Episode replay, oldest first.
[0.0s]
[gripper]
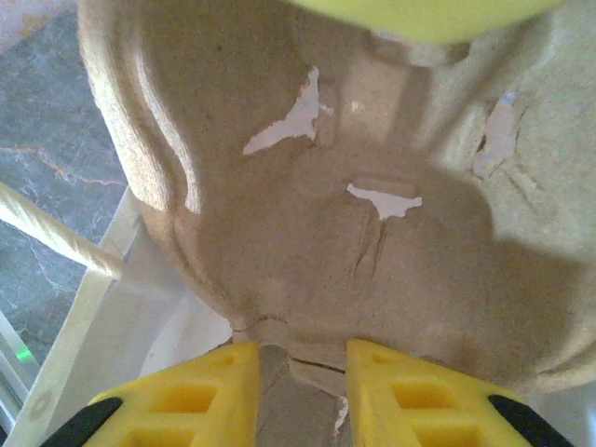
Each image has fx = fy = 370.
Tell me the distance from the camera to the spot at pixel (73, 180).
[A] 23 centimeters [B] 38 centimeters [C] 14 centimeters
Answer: B
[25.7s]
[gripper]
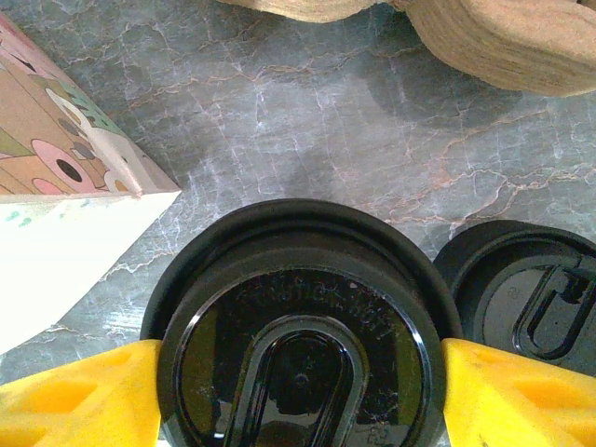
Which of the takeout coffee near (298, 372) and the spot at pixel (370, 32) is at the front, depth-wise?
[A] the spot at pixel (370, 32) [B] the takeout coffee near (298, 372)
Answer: B
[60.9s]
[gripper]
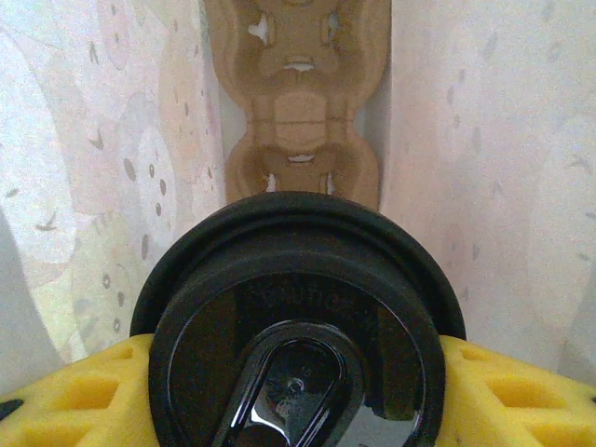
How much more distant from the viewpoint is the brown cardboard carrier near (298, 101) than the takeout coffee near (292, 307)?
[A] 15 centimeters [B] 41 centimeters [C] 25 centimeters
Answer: A
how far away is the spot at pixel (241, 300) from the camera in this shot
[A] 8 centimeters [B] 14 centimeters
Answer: A
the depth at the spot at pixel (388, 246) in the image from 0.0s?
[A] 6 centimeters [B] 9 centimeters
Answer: B
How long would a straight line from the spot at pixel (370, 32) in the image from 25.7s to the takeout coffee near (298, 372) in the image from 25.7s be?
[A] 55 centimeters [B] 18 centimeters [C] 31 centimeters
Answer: B
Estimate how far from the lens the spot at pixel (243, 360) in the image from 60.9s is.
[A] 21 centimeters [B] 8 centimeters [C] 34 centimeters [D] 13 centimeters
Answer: B
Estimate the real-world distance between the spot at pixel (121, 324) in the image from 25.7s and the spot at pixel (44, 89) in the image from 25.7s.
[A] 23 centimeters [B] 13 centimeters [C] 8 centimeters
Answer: B
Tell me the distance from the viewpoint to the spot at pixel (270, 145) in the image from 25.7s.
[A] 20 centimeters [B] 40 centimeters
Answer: A
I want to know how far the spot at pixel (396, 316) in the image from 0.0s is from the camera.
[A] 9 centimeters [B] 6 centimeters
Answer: A
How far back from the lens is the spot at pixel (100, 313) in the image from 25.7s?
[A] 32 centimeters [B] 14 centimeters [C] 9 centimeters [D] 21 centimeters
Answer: D
